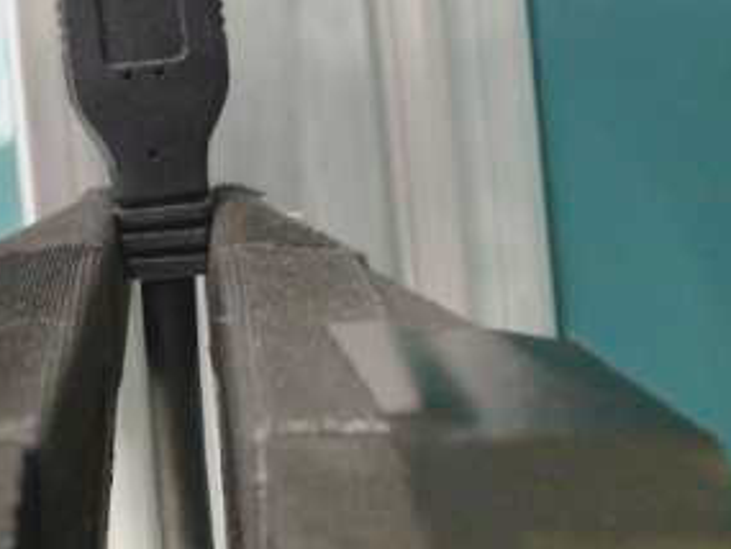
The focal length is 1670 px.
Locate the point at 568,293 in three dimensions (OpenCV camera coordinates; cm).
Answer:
(2.6, 0.2, 22.3)

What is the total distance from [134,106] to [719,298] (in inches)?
3.95

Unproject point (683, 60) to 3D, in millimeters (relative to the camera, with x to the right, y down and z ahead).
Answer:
(42, -28, 224)

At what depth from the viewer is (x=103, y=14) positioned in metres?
0.154

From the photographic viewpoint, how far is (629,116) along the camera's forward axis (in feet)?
0.731

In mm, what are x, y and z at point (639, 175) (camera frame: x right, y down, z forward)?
(36, -13, 224)

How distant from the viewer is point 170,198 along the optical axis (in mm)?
158

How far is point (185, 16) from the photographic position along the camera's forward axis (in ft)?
0.508

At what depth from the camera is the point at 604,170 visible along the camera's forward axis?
0.730 feet

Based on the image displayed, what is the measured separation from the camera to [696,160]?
0.225 m

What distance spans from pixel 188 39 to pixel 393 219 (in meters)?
0.045

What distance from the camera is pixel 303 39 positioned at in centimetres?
19.0

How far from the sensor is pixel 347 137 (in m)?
0.192

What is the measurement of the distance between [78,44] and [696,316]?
4.11 inches

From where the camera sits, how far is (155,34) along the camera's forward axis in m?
0.155
